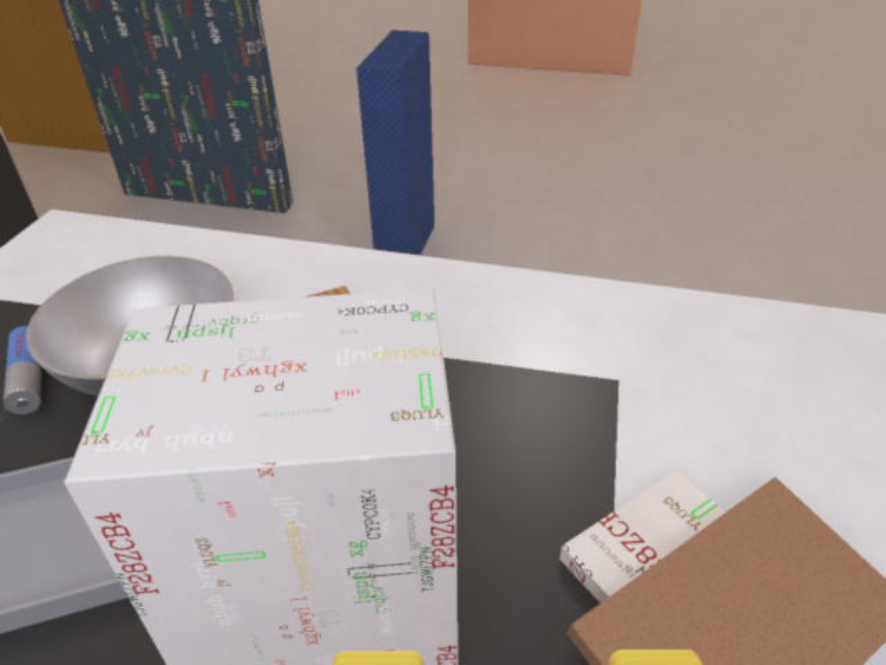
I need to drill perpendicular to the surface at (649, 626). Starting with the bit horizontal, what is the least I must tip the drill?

81°

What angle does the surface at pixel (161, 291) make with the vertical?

32°

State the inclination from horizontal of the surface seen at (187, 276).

69°

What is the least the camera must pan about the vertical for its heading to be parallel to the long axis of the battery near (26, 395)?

22°

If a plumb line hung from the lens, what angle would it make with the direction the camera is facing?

50°

